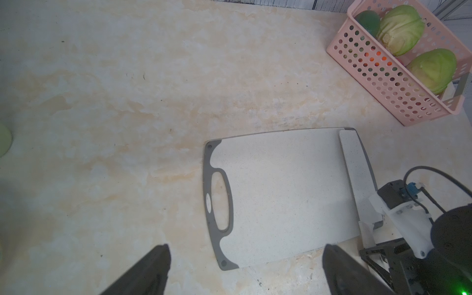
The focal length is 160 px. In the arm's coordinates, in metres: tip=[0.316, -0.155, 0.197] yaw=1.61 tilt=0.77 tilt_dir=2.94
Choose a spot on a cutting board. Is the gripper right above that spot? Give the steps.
Cutting board: pixel (292, 209)
Going straight down, the gripper lands at: (214, 217)
Error right in the image ≈ 0.134 m
Error up in the image ≈ 0.010 m
Image right, in the arm's axes = (cos(yaw), sin(yaw)) = (cos(1.61), sin(1.61)) = (-0.039, 0.999)
Image up, in the arm's axes = (-sin(yaw), cos(yaw)) = (-0.999, -0.039)
Move = error right × image right + error up × image up = 0.134 × (-0.039, 0.999) + 0.010 × (-0.999, -0.039) = (-0.015, 0.133) m
New position = tip + move = (0.316, -0.155) + (-0.015, 0.133) = (0.301, -0.022) m
Length of the move = √((-0.015)² + 0.133²) = 0.134 m
Lined up (within 0.02 m)? 0.134 ≥ 0.02, so no
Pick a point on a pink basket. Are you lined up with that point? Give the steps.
Pink basket: pixel (354, 48)
Going straight down, the gripper lands at: (214, 217)
Error right in the image ≈ 0.282 m
Error up in the image ≈ 0.315 m
Image right, in the arm's axes = (cos(yaw), sin(yaw)) = (cos(1.61), sin(1.61)) = (-0.039, 0.999)
Image up, in the arm's axes = (-sin(yaw), cos(yaw)) = (-0.999, -0.039)
Move = error right × image right + error up × image up = 0.282 × (-0.039, 0.999) + 0.315 × (-0.999, -0.039) = (-0.326, 0.269) m
New position = tip + move = (0.316, -0.155) + (-0.326, 0.269) = (-0.010, 0.114) m
Length of the move = √((-0.326)² + 0.269²) = 0.423 m
Lined up (within 0.02 m)? 0.423 ≥ 0.02, so no
